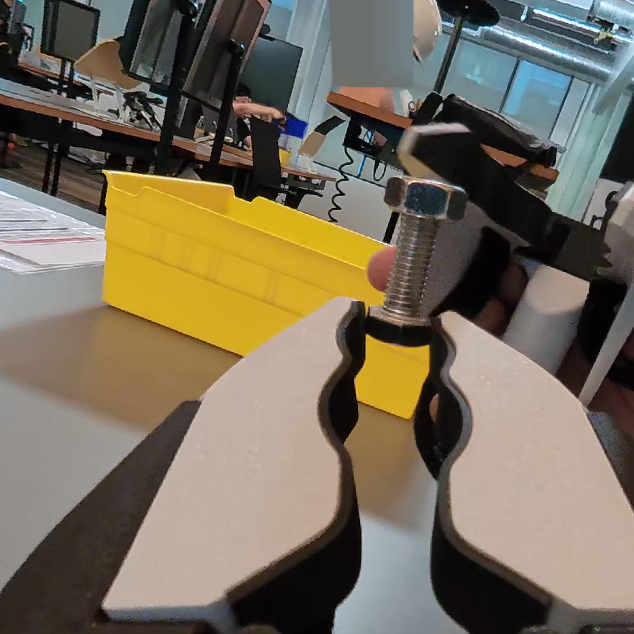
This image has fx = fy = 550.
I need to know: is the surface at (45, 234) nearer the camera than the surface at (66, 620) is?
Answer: No
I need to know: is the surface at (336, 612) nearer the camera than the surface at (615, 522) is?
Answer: No
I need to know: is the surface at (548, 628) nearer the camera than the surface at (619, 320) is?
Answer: Yes
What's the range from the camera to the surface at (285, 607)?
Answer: About 6.7 cm
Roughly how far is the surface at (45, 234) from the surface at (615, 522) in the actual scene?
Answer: About 65.4 cm
